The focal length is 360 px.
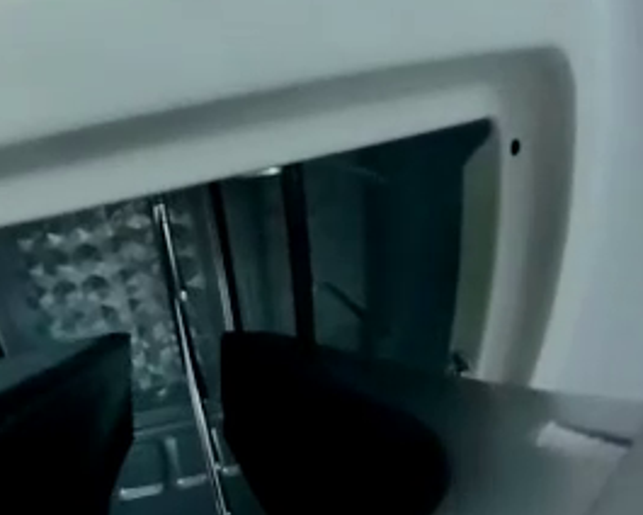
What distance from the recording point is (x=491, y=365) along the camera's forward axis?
0.10 meters

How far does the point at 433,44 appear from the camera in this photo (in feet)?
0.15

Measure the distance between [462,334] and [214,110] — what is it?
84 millimetres

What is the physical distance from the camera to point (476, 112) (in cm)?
6.0

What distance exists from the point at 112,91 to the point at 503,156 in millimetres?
70

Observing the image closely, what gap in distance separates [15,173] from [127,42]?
1.9 cm

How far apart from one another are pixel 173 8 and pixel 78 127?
16mm

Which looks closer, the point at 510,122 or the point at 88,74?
the point at 88,74

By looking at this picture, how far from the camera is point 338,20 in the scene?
37 millimetres

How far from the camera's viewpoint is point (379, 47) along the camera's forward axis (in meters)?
0.04

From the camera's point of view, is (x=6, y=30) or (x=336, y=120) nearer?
(x=6, y=30)

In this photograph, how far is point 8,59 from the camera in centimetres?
2.2

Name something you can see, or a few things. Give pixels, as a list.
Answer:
- wire rack (166, 246)

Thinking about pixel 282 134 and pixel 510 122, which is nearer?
pixel 282 134

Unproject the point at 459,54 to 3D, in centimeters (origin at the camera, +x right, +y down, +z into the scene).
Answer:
(2.1, -2.7, 4.9)

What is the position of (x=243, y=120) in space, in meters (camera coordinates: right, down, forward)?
(-0.008, -0.015, 0.039)

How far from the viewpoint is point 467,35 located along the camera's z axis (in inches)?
1.88

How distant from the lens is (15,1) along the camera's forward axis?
0.02 metres
